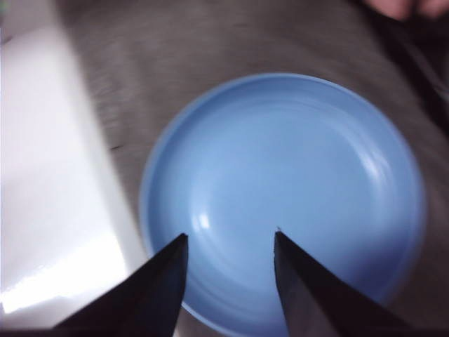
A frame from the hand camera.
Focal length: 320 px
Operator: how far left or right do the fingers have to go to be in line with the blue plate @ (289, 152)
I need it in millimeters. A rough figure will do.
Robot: 47 mm right
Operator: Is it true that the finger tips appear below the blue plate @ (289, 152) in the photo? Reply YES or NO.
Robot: YES
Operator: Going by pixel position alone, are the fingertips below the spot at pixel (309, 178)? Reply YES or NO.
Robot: YES
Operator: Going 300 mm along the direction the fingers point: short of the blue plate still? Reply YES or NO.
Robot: NO
